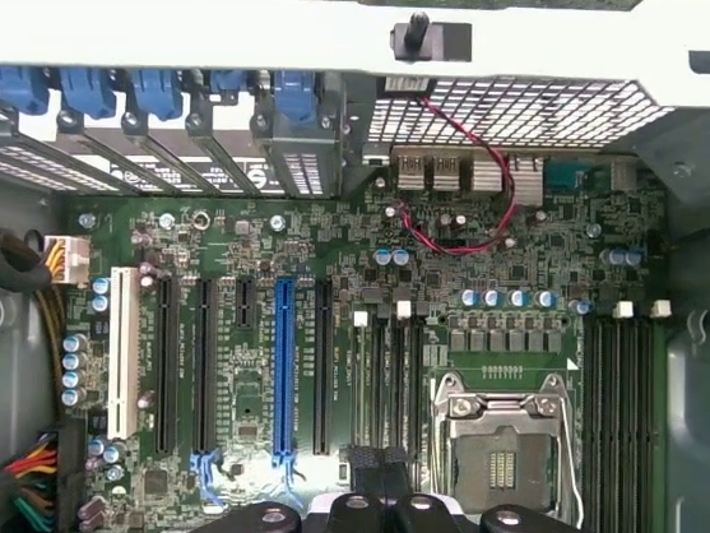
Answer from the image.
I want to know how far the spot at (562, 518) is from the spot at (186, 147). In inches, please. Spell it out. ten inches
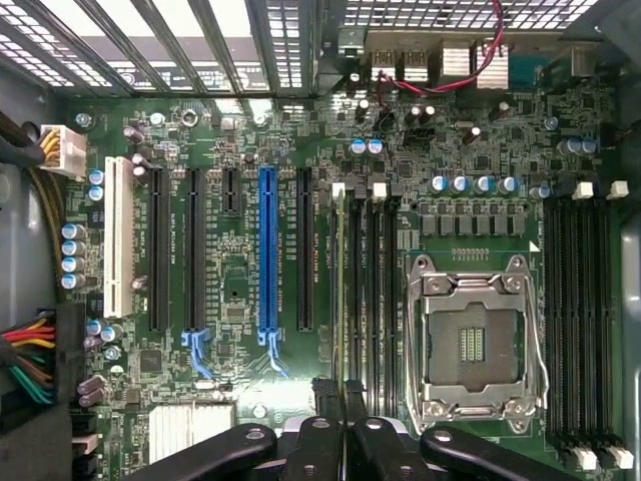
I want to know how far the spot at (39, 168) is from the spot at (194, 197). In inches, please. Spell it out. three inches
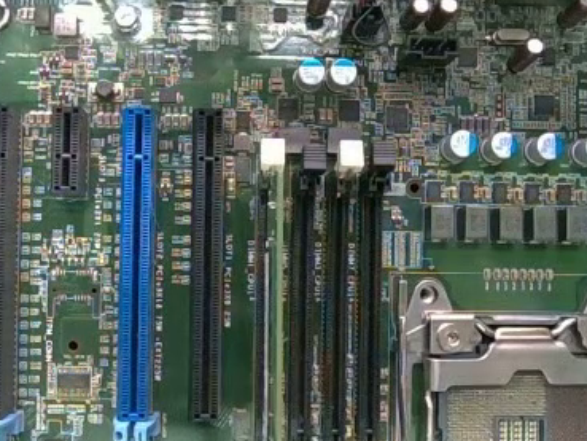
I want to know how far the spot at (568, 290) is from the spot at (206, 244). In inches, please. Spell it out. four inches
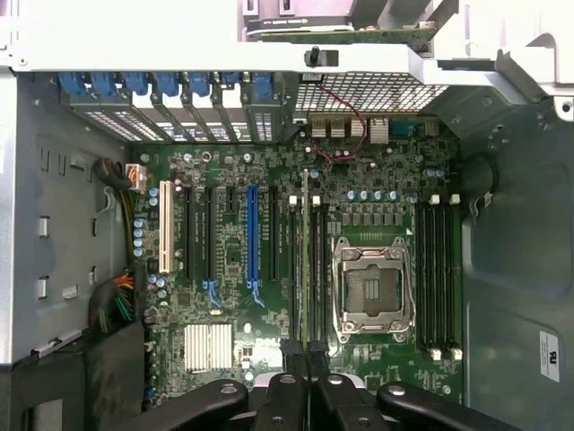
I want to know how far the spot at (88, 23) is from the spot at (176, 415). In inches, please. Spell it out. seventeen inches
